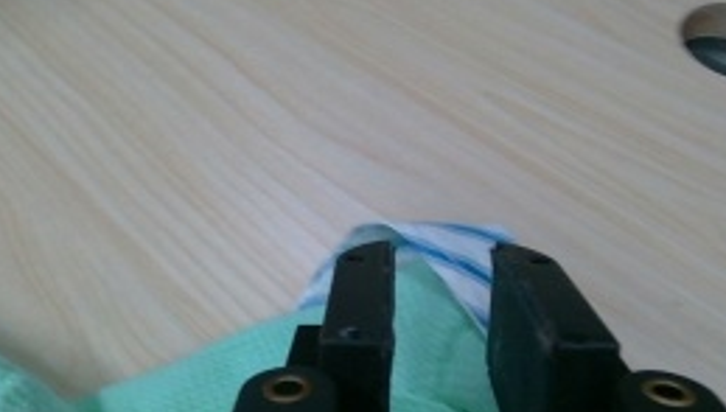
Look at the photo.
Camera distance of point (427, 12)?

~26.9 cm.

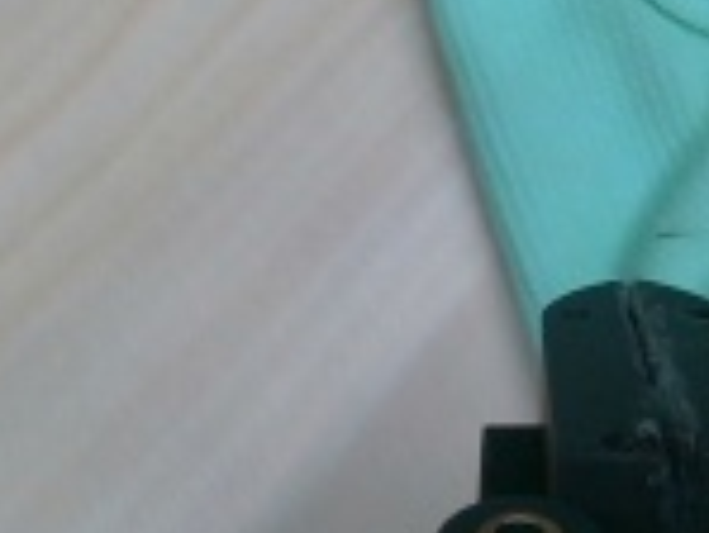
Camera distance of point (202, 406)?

~15.8 cm.

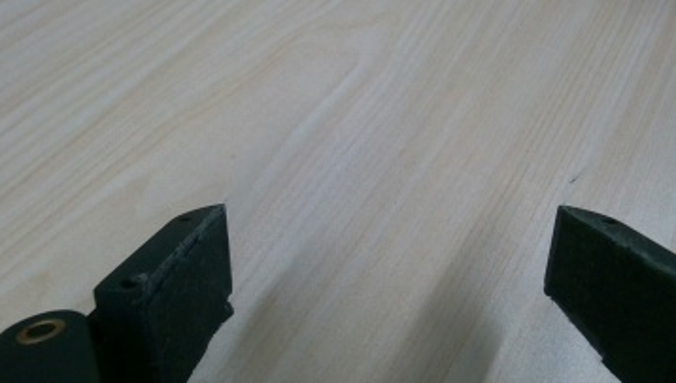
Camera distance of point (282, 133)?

~14.5 cm.

